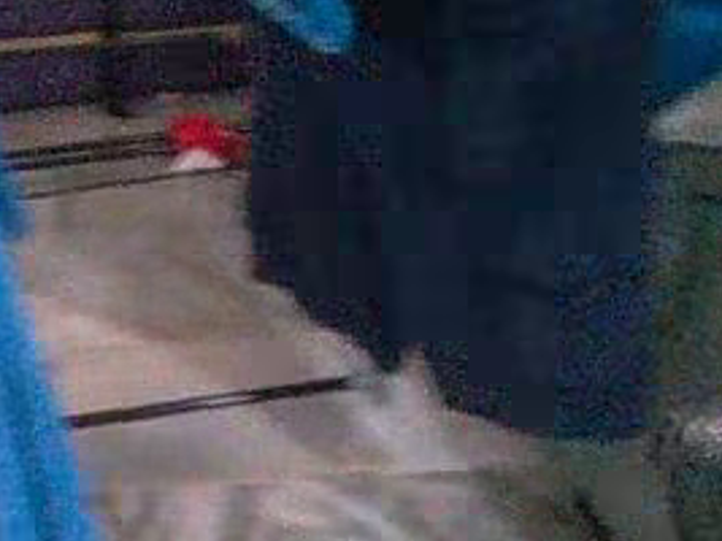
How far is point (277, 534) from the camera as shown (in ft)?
3.692

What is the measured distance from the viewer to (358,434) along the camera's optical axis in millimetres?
1270

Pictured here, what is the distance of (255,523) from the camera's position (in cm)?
113.8

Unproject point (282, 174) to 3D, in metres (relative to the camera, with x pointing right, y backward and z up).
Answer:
(-0.063, -0.876, 0.075)

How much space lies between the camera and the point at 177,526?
112.7 centimetres

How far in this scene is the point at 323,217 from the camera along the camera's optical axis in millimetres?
870

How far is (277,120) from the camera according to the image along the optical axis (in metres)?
0.859

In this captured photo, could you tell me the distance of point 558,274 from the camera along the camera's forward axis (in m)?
0.780

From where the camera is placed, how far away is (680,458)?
3.96 inches

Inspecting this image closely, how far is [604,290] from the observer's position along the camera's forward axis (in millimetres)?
775
